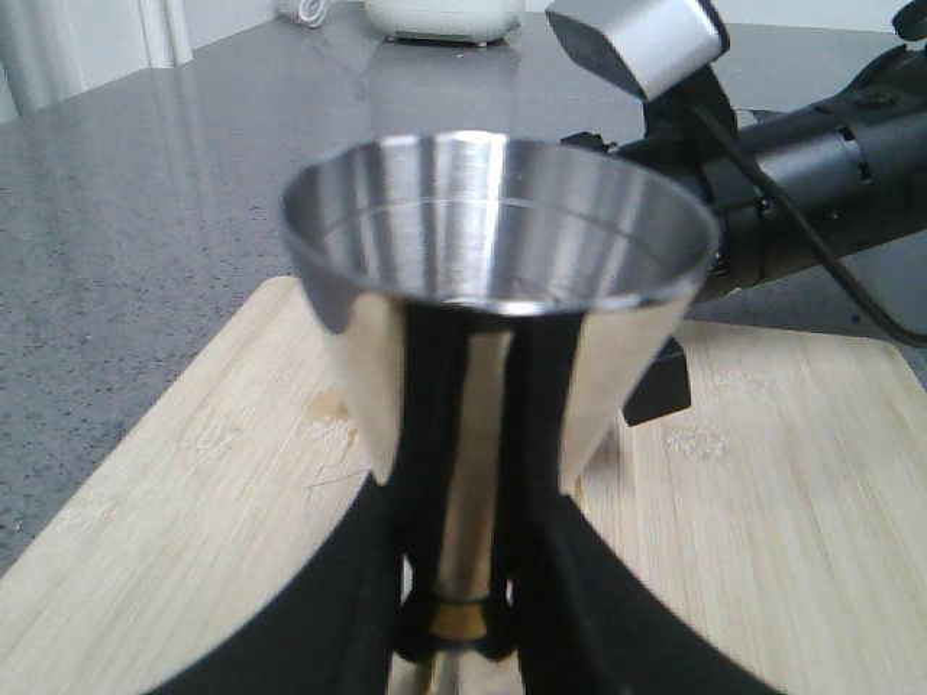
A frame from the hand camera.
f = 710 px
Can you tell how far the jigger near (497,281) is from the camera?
approx. 103 millimeters
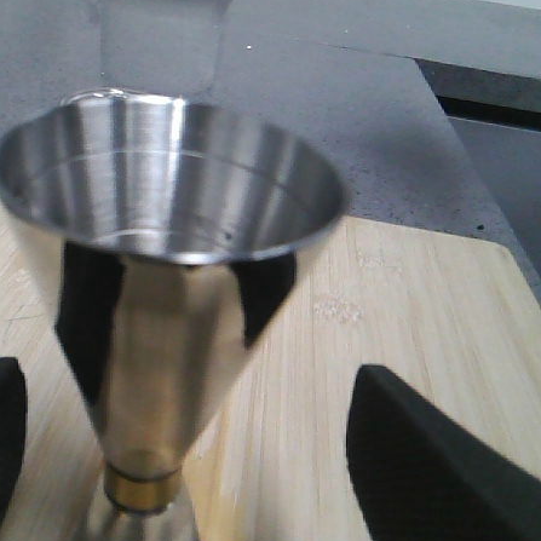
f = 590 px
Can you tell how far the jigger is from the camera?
approx. 107 millimeters
